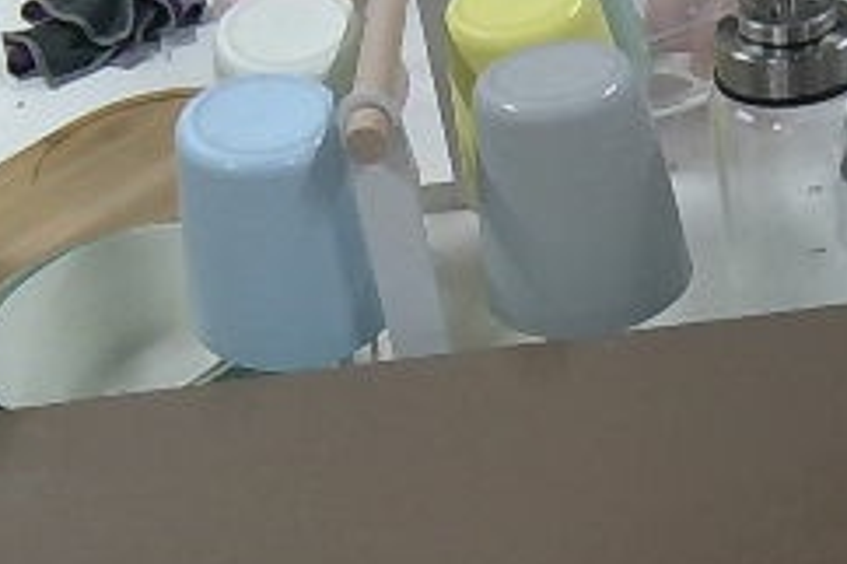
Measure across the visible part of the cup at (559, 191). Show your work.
Actual size ≈ 6.1 cm
Edge pixels: (482, 207), (664, 171)
Size in the image = √((664 − 482)² + (207 − 171)²) = 186 px
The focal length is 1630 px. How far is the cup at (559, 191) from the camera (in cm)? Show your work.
Distance = focal length × actual size / size in the image = 1630 × 6.1 / 186 = 53.5 cm
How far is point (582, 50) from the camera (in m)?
0.542
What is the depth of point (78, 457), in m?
0.499
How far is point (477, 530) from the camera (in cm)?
45.5
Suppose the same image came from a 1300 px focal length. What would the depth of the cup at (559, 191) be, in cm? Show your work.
Distance = focal length × actual size / size in the image = 1300 × 6.1 / 186 = 42.6 cm
